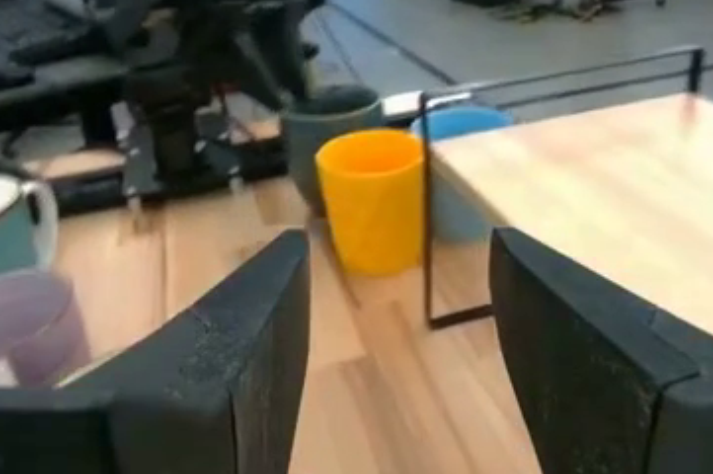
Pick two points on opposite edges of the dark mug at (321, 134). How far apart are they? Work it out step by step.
Actual span ≈ 11.0 cm
Endpoints: (292, 180), (355, 84)
Apparent span = √((355 - 292)² + (180 - 84)²) = 115 px
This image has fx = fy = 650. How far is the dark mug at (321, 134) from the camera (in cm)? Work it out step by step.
Distance from the camera = focal length × actual span / apparent span = 650 × 11.0 / 115 = 62.2 cm
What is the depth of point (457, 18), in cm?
421.1
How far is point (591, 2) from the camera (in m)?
4.01
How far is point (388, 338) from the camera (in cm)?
46.0
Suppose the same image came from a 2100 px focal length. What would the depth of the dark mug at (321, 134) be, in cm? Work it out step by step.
Distance from the camera = focal length × actual span / apparent span = 2100 × 11.0 / 115 = 200.9 cm
